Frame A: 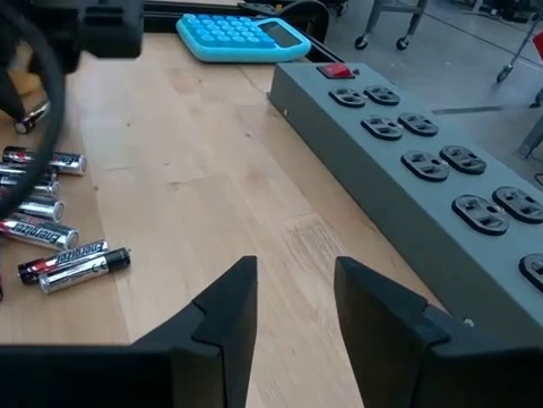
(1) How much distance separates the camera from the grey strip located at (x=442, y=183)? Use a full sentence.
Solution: From the viewpoint of this photo, the grey strip located at (x=442, y=183) is 24.4 cm away.
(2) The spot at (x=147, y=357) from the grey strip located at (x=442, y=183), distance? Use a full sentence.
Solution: In the real scene, the spot at (x=147, y=357) and the grey strip located at (x=442, y=183) are separated by 24.6 cm, point to point.
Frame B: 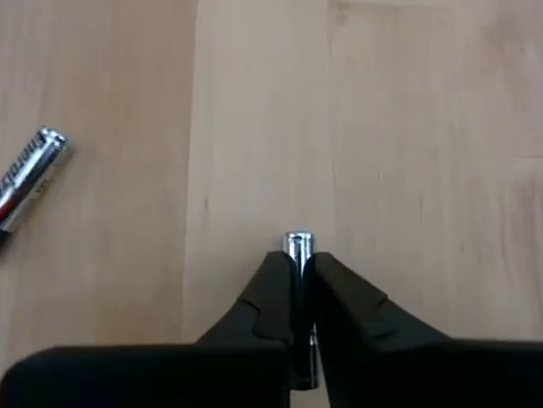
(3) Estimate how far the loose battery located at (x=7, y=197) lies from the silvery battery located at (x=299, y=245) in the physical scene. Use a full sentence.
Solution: The direct distance between the silvery battery located at (x=299, y=245) and the loose battery located at (x=7, y=197) works out to 7.9 cm.
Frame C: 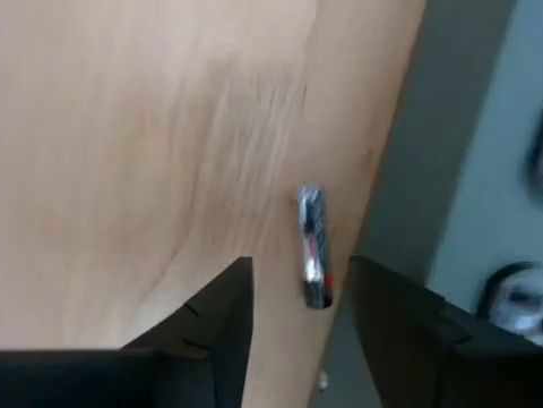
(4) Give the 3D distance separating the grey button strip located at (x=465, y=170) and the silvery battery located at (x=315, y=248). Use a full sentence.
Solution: Between the grey button strip located at (x=465, y=170) and the silvery battery located at (x=315, y=248), the distance is 5.4 cm.
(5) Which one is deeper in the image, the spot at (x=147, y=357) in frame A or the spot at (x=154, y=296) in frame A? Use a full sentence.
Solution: Out of the spot at (x=154, y=296) in frame A and the spot at (x=147, y=357) in frame A, the one further from the camera is the spot at (x=154, y=296) in frame A.
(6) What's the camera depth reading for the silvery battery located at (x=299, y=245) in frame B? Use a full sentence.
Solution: The scene depth at the silvery battery located at (x=299, y=245) in frame B is 10.0 cm.
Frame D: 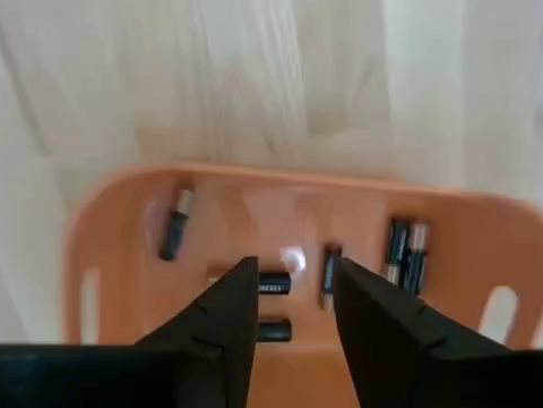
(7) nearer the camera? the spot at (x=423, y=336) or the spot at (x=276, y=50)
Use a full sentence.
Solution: Comparing the spot at (x=423, y=336) and the spot at (x=276, y=50), the smaller distance from the camera belongs to the spot at (x=423, y=336).
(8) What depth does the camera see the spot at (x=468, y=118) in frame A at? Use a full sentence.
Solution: Along the camera's viewing axis, the spot at (x=468, y=118) in frame A is 245.8 cm out.
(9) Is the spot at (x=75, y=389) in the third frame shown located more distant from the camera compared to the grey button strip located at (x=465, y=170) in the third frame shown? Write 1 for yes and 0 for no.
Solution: 0
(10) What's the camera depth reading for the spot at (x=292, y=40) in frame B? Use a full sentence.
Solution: The spot at (x=292, y=40) in frame B appears at a camera distance of 11.2 cm.
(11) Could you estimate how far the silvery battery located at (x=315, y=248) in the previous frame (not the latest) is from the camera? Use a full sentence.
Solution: The distance between the camera and the silvery battery located at (x=315, y=248) in the previous frame (not the latest) comes out to 12.7 cm.
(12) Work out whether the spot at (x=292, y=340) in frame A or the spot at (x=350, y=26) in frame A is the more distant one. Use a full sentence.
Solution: Of the pair the spot at (x=292, y=340) in frame A and the spot at (x=350, y=26) in frame A, the one farther out is the spot at (x=350, y=26) in frame A.
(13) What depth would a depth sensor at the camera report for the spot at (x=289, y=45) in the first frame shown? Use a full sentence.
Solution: The spot at (x=289, y=45) in the first frame shown lies at roughly 45.3 cm from the camera.
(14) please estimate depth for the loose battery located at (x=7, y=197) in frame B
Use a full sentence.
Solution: In camera coordinates, the loose battery located at (x=7, y=197) in frame B has a depth of 9.5 cm.
